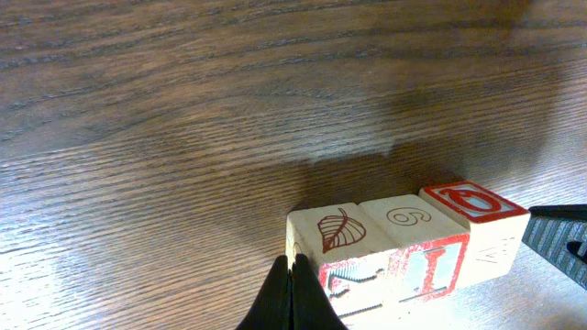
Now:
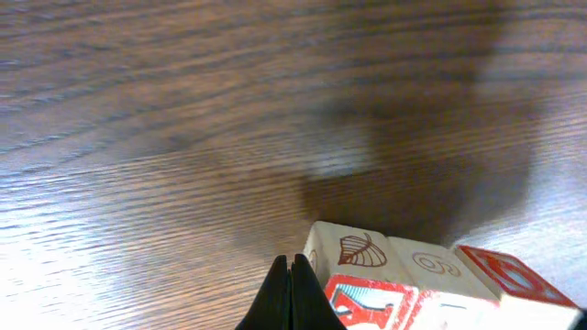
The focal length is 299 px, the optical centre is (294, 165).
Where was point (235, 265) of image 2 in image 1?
[178, 263]
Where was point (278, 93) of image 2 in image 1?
[205, 76]
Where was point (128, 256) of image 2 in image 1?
[53, 260]
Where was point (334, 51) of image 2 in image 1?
[264, 28]
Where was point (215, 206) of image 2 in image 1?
[148, 201]
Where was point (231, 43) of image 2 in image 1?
[145, 21]
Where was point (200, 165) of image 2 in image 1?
[125, 157]
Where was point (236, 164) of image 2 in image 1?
[166, 155]
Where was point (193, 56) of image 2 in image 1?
[101, 36]
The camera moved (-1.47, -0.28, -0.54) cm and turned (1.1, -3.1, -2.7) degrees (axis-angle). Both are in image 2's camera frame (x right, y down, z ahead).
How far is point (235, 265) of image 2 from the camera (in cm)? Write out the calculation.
Match in image 1: (178, 263)
Lens distortion: small
Corrected for the turn = (178, 263) rotated by (-1.1, 3.1, 2.7) degrees = (191, 262)
Shift in x = 191 - 235 = -44 px
Pixels from centre = 191 - 294 = -103 px
Depth = (focal length · move right - pixels from centre · move ahead) / shift = (299 · (-1.47) - (-103) · (-0.54)) / (-44) = (-439.53 - 55.62) / (-44) = -495.15 / (-44) = 11.3 cm
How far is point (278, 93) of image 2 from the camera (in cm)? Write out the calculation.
Match in image 1: (205, 76)
Lens distortion: small
Corrected for the turn = (205, 76) rotated by (-1.1, 3.1, 2.7) degrees = (227, 80)
Shift in x = 227 - 278 = -51 px
Pixels from centre = 227 - 294 = -67 px
Depth = (focal length · move right - pixels from centre · move ahead) / shift = (299 · (-1.47) - (-67) · (-0.54)) / (-51) = (-439.53 - 36.18) / (-51) = -475.71 / (-51) = 9.3 cm
